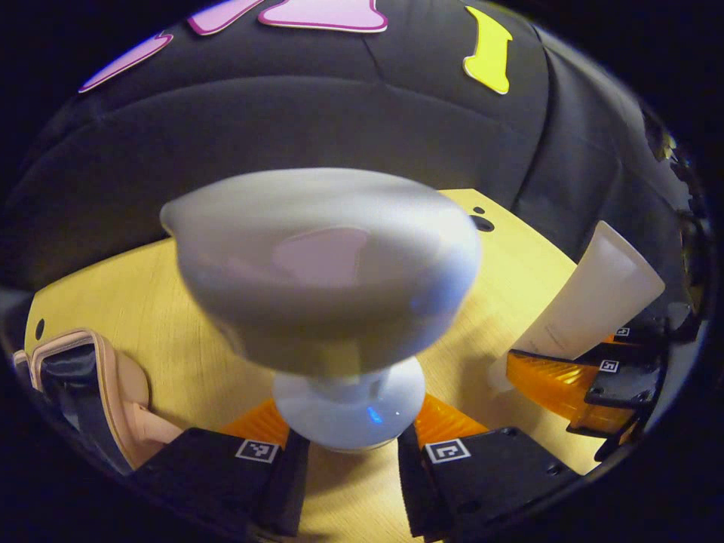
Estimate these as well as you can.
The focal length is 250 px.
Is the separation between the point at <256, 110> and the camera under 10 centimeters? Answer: no
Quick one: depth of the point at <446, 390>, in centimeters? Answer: The depth is 18 centimeters.
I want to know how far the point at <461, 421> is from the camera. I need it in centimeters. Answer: I'd estimate 8 centimeters.
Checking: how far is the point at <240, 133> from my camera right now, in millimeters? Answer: About 257 millimeters from the camera.
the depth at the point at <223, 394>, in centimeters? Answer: The depth is 15 centimeters.
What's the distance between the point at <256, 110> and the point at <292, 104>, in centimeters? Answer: Close to 5 centimeters.
